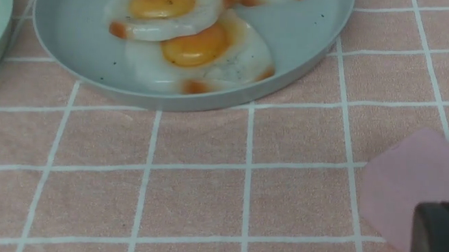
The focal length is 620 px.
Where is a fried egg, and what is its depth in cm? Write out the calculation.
Position in the image: (212, 61)
Edges: (136, 78), (262, 39)
Size in the image = sqrt((262 - 136)^2 + (78 - 39)^2) = 132 px
Actual size ≈ 7.2 cm
Distance from the camera = focal length * actual size / size in the image = 620 * 7.2 / 132 = 33.8 cm
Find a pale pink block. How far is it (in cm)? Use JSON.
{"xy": [422, 171], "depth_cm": 23.8}
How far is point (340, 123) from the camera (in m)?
0.31
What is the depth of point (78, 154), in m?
0.30
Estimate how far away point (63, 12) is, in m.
0.36
